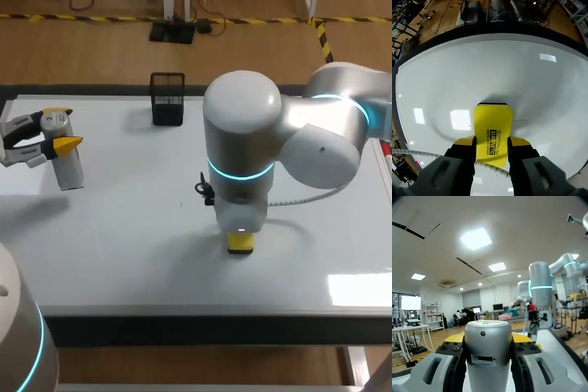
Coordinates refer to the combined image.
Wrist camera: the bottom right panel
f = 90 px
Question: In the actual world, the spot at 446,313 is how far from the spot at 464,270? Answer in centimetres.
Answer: Roughly 333.9 cm

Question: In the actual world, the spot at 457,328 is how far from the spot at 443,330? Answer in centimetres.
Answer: Roughly 99.1 cm

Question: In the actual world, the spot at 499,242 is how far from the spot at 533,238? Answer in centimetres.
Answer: Roughly 97.0 cm

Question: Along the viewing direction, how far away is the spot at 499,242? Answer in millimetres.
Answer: Roughly 2051 mm

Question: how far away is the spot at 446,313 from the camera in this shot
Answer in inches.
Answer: Roughly 198.3 in

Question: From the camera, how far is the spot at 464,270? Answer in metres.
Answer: Roughly 3.313 m

